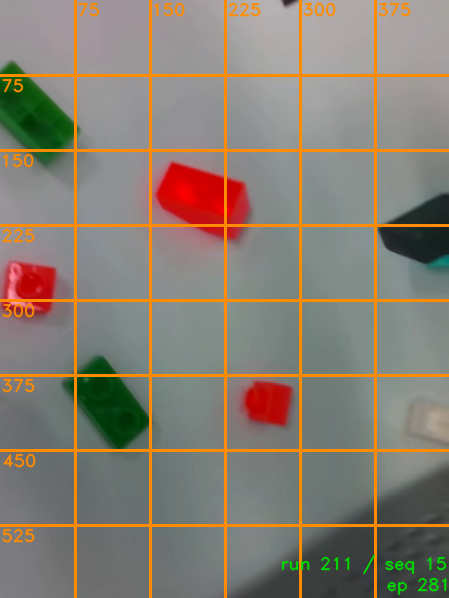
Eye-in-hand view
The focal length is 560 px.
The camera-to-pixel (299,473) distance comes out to 9.3 inches.
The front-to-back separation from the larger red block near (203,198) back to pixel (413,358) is 2.0 inches.
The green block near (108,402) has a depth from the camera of 7.9 inches.
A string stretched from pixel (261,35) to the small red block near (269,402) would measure 6.2 inches.
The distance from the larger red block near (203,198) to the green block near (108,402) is 3.2 inches.
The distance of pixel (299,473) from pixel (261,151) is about 5.4 inches.
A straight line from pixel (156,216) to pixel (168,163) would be 0.9 inches long.
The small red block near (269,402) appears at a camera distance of 8.6 inches.
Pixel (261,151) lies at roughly 9.6 inches from the camera.
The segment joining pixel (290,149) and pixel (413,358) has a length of 4.4 inches.
